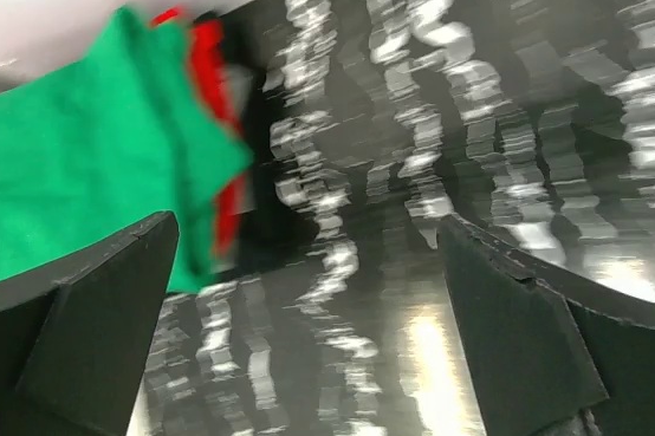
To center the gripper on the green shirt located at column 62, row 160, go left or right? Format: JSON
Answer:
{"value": "left"}
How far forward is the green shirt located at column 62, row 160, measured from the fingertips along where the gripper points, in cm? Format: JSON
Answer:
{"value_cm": 15.4}
